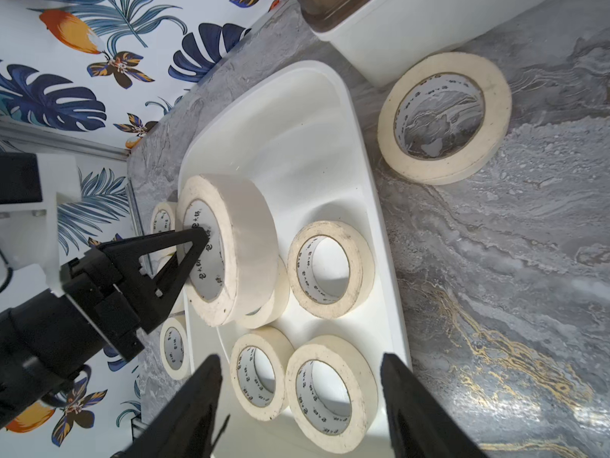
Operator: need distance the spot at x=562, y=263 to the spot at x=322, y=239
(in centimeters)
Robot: 24.5 cm
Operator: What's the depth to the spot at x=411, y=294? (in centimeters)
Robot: 29.8 cm
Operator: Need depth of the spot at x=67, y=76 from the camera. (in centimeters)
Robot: 54.6 cm
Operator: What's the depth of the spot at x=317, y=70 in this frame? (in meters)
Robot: 0.272 m
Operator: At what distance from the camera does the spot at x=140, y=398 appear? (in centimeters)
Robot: 73.8 cm
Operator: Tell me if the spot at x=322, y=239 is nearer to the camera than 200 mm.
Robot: no
